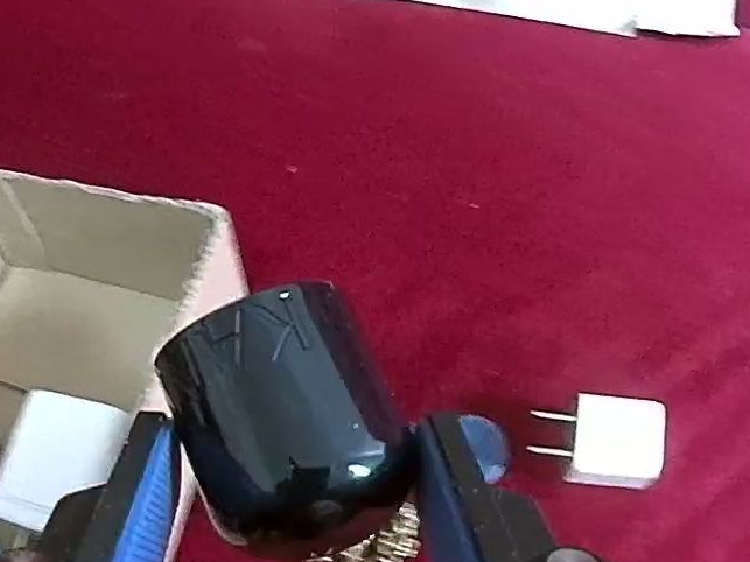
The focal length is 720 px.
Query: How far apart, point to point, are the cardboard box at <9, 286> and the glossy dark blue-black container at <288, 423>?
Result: The real-world distance between the cardboard box at <9, 286> and the glossy dark blue-black container at <288, 423> is approximately 22.9 centimeters.
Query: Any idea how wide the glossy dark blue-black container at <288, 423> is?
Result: To fit around the glossy dark blue-black container at <288, 423>, the fingers should spread 3.4 centimeters.
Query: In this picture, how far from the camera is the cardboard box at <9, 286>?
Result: Relative to the camera, the cardboard box at <9, 286> sits at a depth of 29.9 centimeters.
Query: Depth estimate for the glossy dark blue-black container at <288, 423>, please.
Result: The estimated depth of the glossy dark blue-black container at <288, 423> from the camera is 10.8 centimeters.
